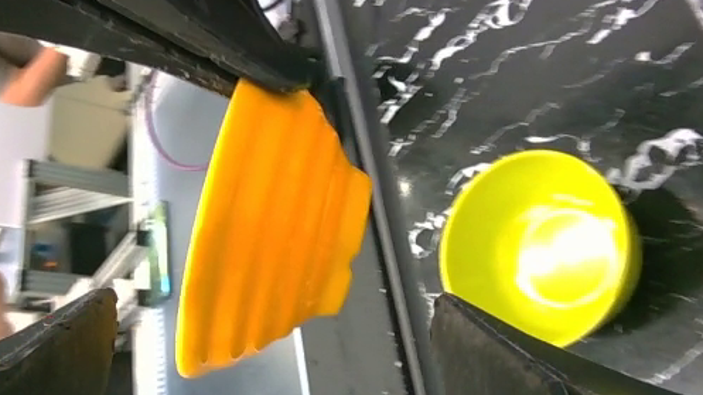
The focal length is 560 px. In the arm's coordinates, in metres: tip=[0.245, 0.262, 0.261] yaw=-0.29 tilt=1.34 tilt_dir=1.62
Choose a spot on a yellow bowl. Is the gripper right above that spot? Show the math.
Yellow bowl: pixel (539, 242)
Spot straight below the gripper: (660, 347)
Error right in the image ≈ -0.053 m
Error up in the image ≈ 0.069 m
Image right, in the arm's axes = (cos(yaw), sin(yaw)) = (cos(-0.29), sin(-0.29)) = (0.958, -0.286)
Image up, in the arm's axes = (-sin(yaw), cos(yaw)) = (0.286, 0.958)
Move = error right × image right + error up × image up = -0.053 × (0.958, -0.286) + 0.069 × (0.286, 0.958) = (-0.031, 0.081) m
Target = tip + move = (0.245, 0.262) + (-0.031, 0.081) = (0.214, 0.343) m
Distance to move = √((-0.031)² + 0.081²) = 0.087 m
Lined up (within 0.02 m)? 0.087 ≥ 0.02, so no
